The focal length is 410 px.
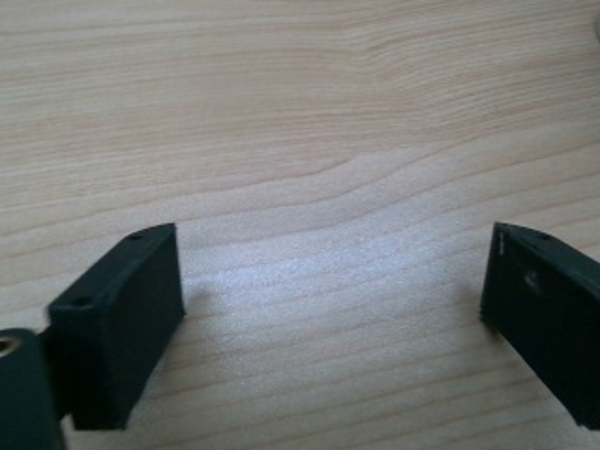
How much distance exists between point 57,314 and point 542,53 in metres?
0.174

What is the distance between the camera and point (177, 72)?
145 millimetres

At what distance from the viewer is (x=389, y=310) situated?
0.346ft

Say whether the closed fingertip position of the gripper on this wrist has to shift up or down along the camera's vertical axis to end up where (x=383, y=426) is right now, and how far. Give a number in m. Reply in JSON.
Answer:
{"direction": "down", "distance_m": 0.040}

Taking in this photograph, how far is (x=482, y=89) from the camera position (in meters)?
0.143

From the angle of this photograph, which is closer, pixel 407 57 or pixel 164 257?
pixel 164 257

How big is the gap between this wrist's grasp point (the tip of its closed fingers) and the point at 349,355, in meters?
0.029

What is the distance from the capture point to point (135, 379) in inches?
2.75

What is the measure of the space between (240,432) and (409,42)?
0.143 m

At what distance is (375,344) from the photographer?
0.101 m

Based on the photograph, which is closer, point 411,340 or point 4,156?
point 411,340

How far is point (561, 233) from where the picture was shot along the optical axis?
0.380ft

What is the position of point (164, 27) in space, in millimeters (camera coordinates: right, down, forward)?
(-53, -78, 157)

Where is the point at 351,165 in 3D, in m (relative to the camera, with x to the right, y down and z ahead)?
(0.016, -0.018, 0.127)

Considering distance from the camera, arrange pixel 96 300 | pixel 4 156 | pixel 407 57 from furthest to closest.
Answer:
pixel 407 57 → pixel 4 156 → pixel 96 300

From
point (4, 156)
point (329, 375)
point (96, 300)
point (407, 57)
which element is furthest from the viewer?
point (407, 57)

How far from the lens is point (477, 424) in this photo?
93mm

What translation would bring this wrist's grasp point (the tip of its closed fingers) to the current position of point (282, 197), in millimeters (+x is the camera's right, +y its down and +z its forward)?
(-13, -15, 8)

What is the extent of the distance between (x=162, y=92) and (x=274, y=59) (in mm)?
42

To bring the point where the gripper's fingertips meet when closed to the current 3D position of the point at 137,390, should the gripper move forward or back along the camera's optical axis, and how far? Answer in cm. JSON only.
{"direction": "back", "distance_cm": 4.2}

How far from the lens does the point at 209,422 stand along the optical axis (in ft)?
0.305

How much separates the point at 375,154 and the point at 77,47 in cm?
12.0

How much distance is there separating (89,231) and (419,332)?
3.74 inches

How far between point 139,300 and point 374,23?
0.140 meters

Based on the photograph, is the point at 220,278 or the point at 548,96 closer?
the point at 220,278

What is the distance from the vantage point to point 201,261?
0.111m

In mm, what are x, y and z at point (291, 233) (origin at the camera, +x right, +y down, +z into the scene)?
(-2, 2, 115)
